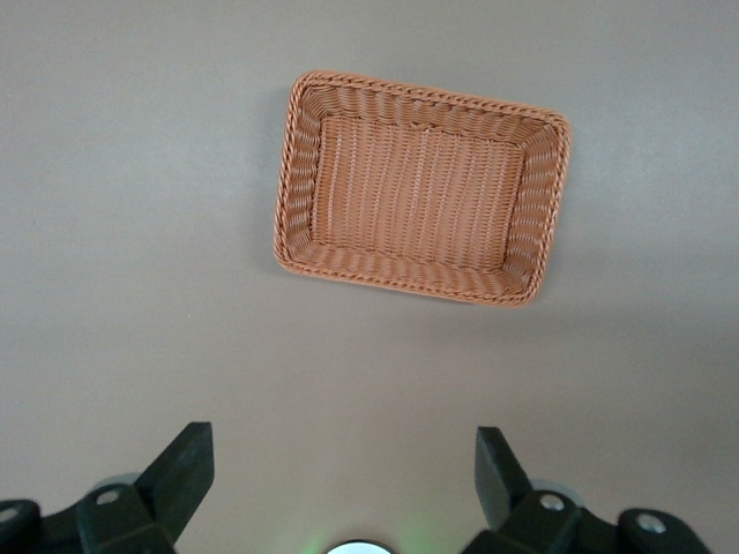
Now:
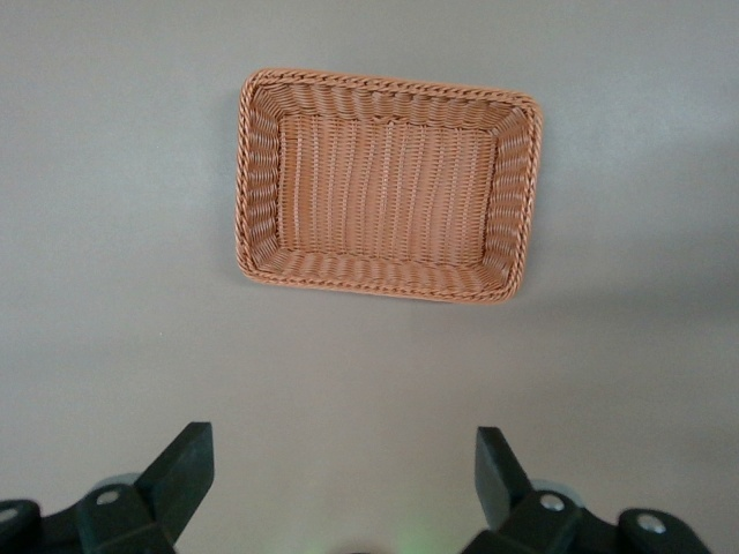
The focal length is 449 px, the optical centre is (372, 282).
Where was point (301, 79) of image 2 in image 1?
[349, 83]
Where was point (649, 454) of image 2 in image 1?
[646, 460]
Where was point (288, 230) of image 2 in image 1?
[321, 224]
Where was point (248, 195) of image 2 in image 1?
[289, 189]
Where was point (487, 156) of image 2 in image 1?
[515, 168]
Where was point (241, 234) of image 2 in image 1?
[280, 225]
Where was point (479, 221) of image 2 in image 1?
[503, 228]
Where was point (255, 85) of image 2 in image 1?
[305, 86]
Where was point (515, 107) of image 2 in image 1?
[547, 124]
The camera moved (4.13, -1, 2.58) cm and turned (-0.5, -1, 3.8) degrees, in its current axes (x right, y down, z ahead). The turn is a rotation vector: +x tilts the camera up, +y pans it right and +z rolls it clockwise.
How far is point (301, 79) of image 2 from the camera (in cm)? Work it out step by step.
Match in image 1: (349, 83)
Lens distortion: small
Corrected for the turn = (349, 83) rotated by (0.5, 1, -3.8) degrees = (343, 80)
Shift in x = 343 - 301 = 42 px
Pixels from centre = 343 - 372 = -29 px
Depth = (focal length · move right - pixels from centre · move ahead) / shift = (449 · 4.13 - (-29) · 2.58) / 42 = (1854.37 - (-74.82)) / 42 = 1929.19 / 42 = 45.9 cm
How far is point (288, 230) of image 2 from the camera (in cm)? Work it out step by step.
Match in image 1: (321, 224)
Lens distortion: small
Corrected for the turn = (321, 224) rotated by (0.5, 1, -3.8) degrees = (325, 223)
Shift in x = 325 - 288 = 37 px
Pixels from centre = 325 - 372 = -47 px
Depth = (focal length · move right - pixels from centre · move ahead) / shift = (449 · 4.13 - (-47) · 2.58) / 37 = (1854.37 - (-121.26)) / 37 = 1975.63 / 37 = 53.4 cm
